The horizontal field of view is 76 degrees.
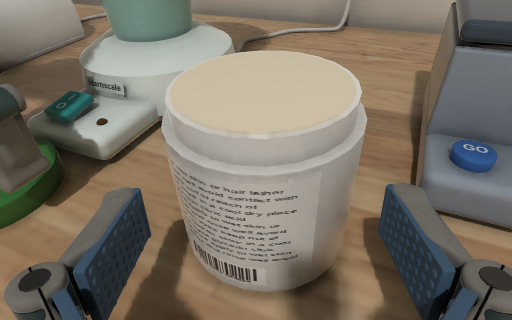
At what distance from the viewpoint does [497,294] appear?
80 mm

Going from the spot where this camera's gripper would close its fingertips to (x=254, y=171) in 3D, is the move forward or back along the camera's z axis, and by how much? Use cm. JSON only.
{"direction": "back", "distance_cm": 2.5}

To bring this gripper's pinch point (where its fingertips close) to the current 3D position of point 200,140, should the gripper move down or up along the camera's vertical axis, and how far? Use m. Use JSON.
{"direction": "up", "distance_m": 0.027}

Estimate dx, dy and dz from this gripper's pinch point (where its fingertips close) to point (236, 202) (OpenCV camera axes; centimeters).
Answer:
(-1.0, -0.5, -1.7)

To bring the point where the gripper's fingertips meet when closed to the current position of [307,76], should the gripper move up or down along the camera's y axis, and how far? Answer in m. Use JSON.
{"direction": "up", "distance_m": 0.056}

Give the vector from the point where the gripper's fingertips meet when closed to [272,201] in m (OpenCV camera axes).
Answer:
(0.003, -0.006, -0.019)

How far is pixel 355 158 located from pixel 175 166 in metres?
0.071

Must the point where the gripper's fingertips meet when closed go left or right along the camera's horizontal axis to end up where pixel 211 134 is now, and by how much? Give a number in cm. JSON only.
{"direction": "left", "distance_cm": 1.7}

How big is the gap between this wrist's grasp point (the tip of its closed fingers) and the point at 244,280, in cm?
3.8

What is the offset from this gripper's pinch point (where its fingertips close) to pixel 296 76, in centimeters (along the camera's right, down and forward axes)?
(1.5, -5.6, 0.5)

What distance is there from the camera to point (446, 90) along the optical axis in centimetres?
18.7

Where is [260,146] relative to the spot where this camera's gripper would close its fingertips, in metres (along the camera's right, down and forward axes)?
(-0.001, -0.025, -0.028)

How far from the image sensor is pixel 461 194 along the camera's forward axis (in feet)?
0.565

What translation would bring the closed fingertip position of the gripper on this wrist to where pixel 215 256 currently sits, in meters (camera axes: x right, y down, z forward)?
(-0.021, 0.023, 0.012)

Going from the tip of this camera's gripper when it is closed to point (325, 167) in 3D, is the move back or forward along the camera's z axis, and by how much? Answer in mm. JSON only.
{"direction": "back", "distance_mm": 21}

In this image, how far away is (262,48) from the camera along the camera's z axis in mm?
421

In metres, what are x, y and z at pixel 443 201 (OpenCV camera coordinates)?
(0.103, 0.023, 0.179)

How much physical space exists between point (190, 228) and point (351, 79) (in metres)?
0.097

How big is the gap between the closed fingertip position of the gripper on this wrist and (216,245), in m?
0.026

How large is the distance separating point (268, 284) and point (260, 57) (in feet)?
0.352
